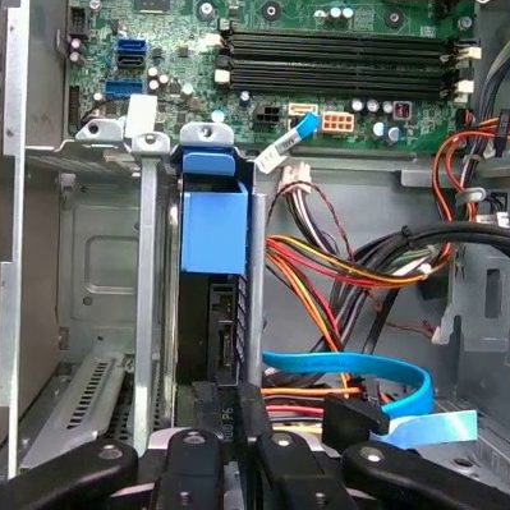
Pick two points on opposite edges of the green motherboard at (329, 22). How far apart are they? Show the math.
Actual span ≈ 23.9 cm
Endpoints: (71, 17), (471, 26)
Apparent span = sqrt((471 - 71)^2 + (26 - 17)^2) = 400 px
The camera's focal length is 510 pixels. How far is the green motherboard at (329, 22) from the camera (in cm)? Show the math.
Depth = focal length * actual span / apparent span = 510 * 23.9 / 400 = 30.5 cm
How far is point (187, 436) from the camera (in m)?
0.115
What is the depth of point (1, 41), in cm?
14.8
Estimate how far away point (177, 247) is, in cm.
16.7
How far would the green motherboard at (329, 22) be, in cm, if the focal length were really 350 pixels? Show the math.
Depth = focal length * actual span / apparent span = 350 * 23.9 / 400 = 20.9 cm
